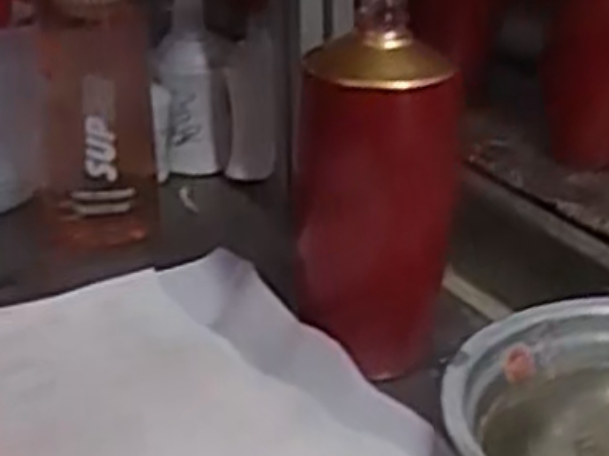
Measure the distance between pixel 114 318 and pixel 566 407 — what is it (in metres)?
0.247

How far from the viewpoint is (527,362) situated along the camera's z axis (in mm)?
543

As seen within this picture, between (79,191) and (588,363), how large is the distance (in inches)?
13.22

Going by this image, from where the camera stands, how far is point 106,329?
597 mm

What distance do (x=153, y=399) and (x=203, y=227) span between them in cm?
18.4

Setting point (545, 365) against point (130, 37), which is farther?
point (130, 37)

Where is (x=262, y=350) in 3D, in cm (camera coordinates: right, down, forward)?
(-2.1, 6.3, 56.1)

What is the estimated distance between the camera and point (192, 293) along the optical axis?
0.624 metres

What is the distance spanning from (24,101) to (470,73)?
0.430m

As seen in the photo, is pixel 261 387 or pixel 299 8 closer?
pixel 261 387

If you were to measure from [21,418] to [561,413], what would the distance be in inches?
10.25

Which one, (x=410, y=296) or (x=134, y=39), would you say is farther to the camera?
(x=134, y=39)

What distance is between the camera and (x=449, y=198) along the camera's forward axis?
0.586 meters

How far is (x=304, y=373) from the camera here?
53.6cm

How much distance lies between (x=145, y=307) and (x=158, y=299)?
0.010 metres

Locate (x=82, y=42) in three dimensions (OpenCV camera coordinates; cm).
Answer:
(-14.8, -12.5, 74.0)

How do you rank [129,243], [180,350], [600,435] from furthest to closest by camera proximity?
[129,243] → [180,350] → [600,435]

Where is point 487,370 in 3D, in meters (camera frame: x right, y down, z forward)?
(0.090, 0.070, 0.524)

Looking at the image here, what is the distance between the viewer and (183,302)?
621 mm

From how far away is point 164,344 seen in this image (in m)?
0.589

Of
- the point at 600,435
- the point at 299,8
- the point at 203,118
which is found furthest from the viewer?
the point at 299,8

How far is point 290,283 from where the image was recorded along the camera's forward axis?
24.43 inches

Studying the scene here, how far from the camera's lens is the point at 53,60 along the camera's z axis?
0.719m
